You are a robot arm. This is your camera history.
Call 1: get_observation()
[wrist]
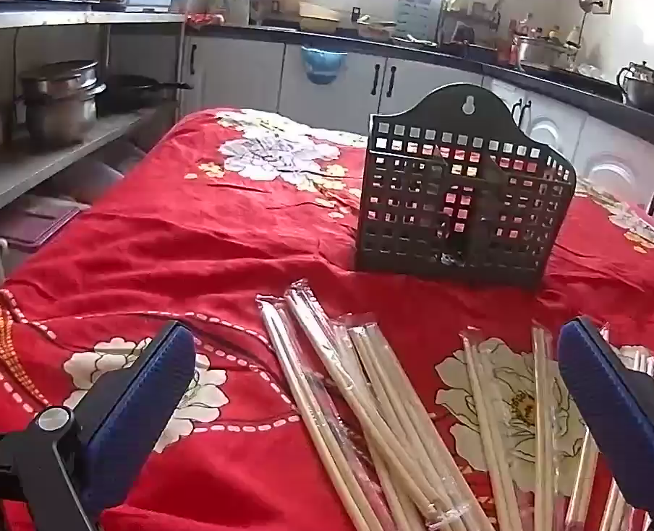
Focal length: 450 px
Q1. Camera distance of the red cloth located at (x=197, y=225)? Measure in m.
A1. 0.394

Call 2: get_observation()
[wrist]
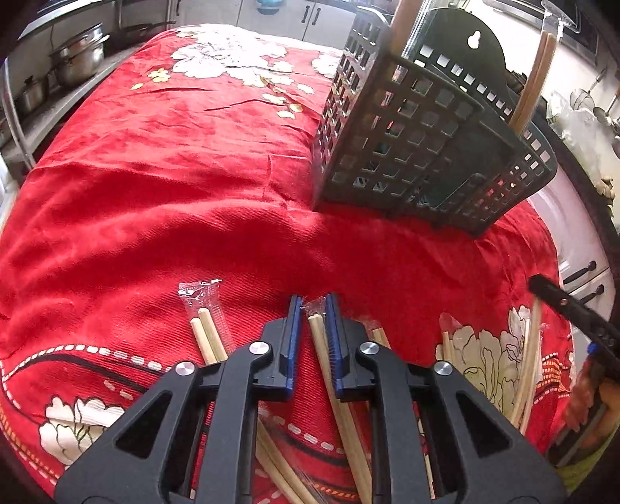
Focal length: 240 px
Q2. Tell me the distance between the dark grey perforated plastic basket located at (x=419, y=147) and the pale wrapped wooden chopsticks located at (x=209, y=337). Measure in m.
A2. 0.144

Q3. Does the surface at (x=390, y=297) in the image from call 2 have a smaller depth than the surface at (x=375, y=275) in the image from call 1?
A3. Yes.

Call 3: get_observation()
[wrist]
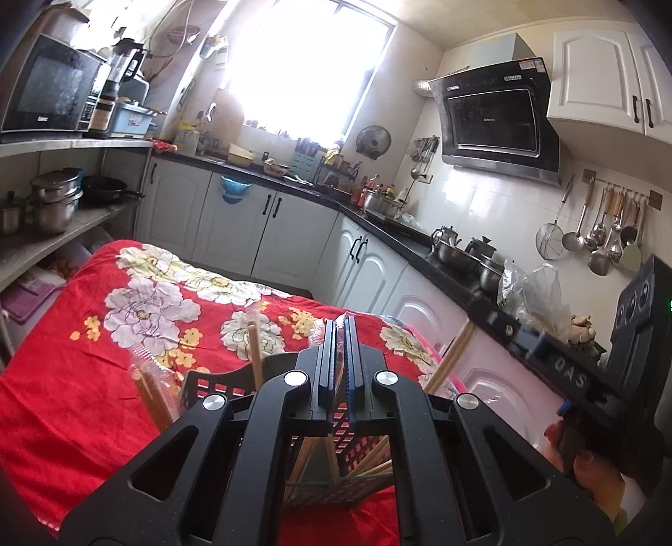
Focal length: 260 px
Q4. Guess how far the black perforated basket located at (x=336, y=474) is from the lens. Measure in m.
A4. 0.141

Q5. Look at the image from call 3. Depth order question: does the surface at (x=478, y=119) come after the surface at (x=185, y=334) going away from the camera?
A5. Yes.

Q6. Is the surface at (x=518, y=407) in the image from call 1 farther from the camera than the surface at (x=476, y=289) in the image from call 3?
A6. No.

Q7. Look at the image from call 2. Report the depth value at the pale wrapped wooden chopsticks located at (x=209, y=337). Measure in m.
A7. 0.096

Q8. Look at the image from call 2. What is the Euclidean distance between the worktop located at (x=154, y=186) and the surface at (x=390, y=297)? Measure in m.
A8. 0.153

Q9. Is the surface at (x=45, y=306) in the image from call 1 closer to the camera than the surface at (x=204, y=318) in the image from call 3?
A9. Yes.

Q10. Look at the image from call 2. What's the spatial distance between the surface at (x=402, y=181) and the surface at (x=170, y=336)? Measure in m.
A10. 0.156

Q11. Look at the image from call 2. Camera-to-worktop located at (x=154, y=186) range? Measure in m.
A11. 0.117

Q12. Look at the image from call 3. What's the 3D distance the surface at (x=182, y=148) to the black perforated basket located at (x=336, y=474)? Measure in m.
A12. 1.936

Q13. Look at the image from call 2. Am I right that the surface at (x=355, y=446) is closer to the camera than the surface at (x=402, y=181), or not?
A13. Yes.

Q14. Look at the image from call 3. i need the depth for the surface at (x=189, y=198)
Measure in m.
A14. 1.319

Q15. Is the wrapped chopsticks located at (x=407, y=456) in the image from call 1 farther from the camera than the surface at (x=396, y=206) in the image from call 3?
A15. No.

